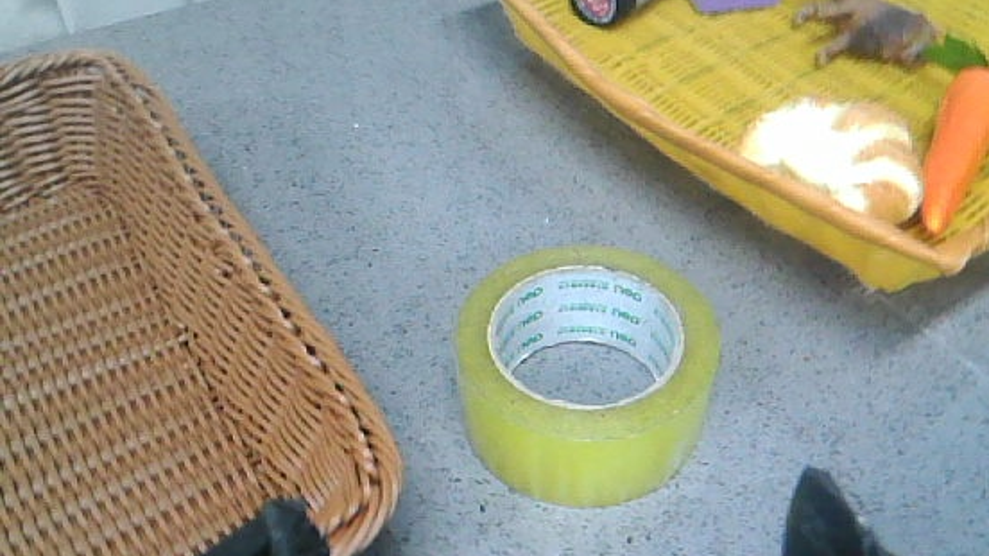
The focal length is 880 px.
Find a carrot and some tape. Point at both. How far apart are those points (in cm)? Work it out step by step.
Carrot: pixel (980, 99), depth ≈ 48.2 cm
Tape: pixel (563, 452), depth ≈ 33.8 cm
Difference in the image plane ≈ 28.8 cm
Depth difference = 48.2 − 33.8 = 14.4 cm
Total distance = √(difference in the image plane² + depth difference²) = √(28.8² + 14.4²) = 32.2 cm
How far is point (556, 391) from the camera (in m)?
0.407
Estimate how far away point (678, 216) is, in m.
0.488
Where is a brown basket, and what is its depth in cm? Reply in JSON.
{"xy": [176, 395], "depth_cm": 37.9}
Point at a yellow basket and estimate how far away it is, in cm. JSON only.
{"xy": [687, 76], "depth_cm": 56.9}
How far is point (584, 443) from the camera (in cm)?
33.2
